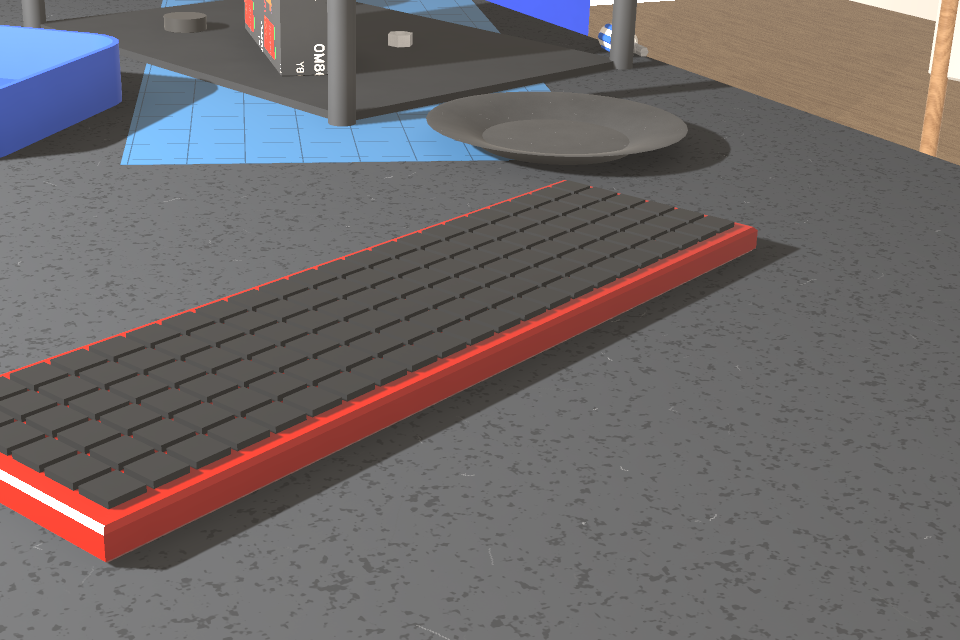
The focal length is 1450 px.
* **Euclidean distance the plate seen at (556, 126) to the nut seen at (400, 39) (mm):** 275
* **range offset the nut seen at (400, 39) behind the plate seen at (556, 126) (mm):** 224
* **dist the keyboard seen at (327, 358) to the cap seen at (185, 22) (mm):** 749
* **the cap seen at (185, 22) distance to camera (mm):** 1264
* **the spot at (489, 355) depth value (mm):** 616
